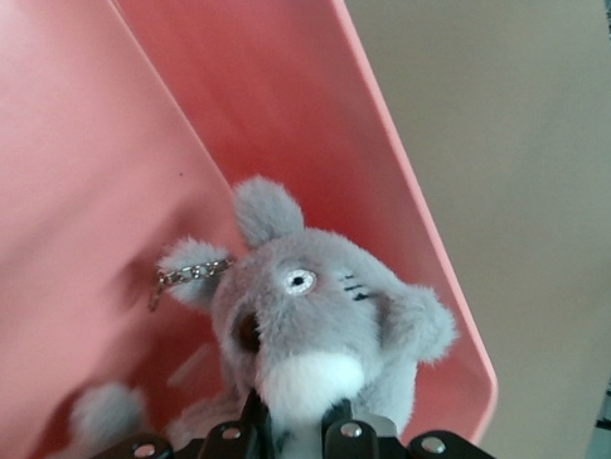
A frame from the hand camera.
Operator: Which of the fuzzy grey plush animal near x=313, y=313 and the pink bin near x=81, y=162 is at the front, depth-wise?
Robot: the fuzzy grey plush animal
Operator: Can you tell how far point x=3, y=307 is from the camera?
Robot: 0.170m
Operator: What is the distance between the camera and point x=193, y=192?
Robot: 0.211m
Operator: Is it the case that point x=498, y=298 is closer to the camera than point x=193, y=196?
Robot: nope
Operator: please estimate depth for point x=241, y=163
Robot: 0.206m
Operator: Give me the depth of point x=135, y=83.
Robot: 0.189m
